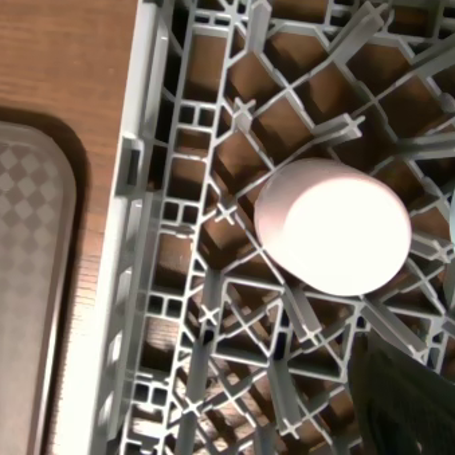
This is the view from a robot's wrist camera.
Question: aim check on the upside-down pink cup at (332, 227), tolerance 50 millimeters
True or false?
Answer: false

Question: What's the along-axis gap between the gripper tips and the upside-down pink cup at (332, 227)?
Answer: around 10.5 centimeters

